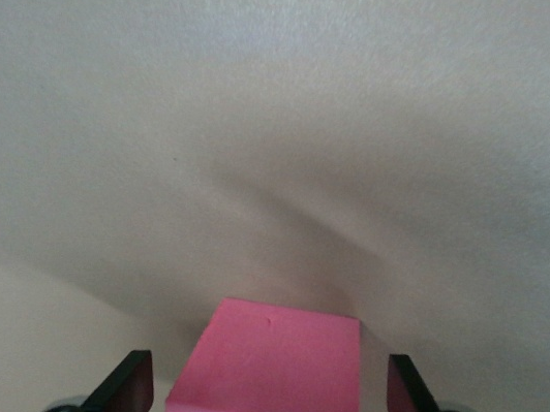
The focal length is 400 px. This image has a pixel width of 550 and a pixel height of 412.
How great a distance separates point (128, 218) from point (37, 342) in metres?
0.093

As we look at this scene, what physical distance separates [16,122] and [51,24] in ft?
0.139

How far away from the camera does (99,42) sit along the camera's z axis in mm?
149

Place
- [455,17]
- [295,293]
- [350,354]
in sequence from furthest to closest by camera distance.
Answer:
[295,293]
[350,354]
[455,17]

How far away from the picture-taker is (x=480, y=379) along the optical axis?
0.162 m

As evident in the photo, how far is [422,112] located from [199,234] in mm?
97

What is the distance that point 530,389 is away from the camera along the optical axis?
15.8 centimetres

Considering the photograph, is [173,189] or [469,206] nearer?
[469,206]

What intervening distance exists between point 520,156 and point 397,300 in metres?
0.070

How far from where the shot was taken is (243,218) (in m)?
0.160

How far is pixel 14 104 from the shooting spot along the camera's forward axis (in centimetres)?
16.4

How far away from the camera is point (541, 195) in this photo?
13.4 cm

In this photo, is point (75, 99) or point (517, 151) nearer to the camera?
point (517, 151)

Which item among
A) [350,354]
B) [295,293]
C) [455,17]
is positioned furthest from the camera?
[295,293]

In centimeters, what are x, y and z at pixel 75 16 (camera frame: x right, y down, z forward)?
(-7.0, -6.7, 14.8)

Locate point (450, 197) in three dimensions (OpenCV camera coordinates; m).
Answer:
(0.063, -0.003, 0.141)

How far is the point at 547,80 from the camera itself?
12.4 centimetres

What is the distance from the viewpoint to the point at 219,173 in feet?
0.512

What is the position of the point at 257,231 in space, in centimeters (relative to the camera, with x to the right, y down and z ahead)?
(-0.7, 1.0, 16.1)

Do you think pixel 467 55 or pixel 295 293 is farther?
pixel 295 293

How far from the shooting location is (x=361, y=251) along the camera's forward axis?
0.507 feet

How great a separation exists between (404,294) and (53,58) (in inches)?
6.37

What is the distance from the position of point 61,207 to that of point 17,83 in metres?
0.051
